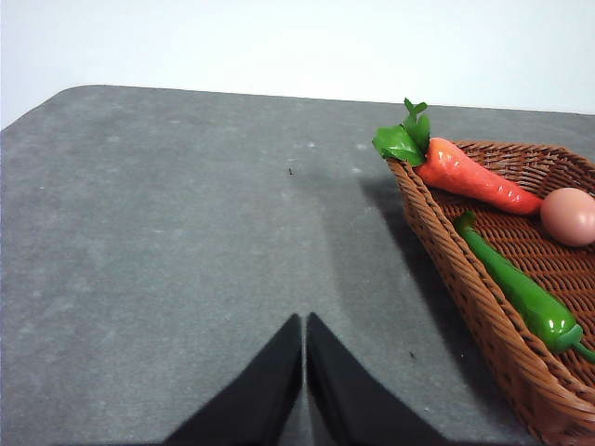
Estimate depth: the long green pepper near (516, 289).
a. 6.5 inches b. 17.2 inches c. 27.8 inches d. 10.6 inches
d
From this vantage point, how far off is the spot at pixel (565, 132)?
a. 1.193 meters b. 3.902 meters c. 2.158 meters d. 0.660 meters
d
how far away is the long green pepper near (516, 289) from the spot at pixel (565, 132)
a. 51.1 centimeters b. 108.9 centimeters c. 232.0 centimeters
a
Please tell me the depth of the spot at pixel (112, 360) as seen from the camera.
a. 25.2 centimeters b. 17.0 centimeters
a
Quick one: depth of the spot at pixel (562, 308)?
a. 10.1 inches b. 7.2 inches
a
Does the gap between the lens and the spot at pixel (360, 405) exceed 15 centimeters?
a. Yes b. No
b
